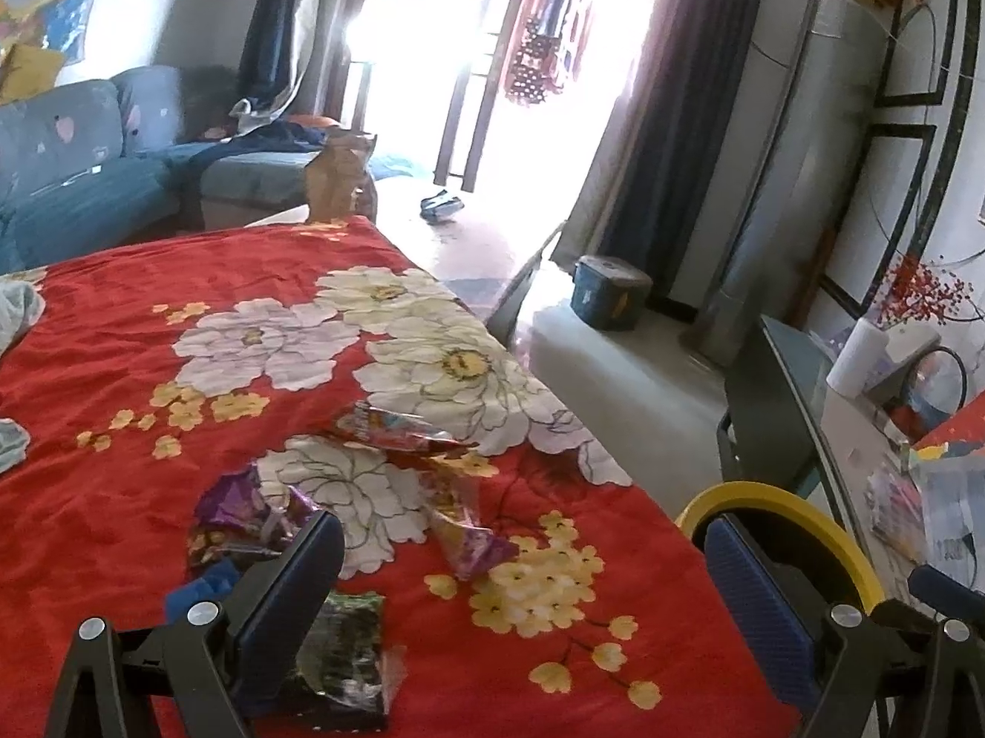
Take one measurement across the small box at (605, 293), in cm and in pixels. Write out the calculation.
Physical size ≈ 32.3 cm
Endpoints: (573, 282), (644, 307)
Size in the image = sqrt((644 - 573)^2 + (307 - 282)^2) = 75 px
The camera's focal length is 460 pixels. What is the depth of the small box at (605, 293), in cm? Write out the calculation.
Depth = focal length * physical size / size in the image = 460 * 32.3 / 75 = 198.1 cm
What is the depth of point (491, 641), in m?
0.196
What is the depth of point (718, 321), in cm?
182.6
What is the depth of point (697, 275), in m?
2.025
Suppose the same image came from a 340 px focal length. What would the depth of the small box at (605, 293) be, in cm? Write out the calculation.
Depth = focal length * physical size / size in the image = 340 * 32.3 / 75 = 146.4 cm
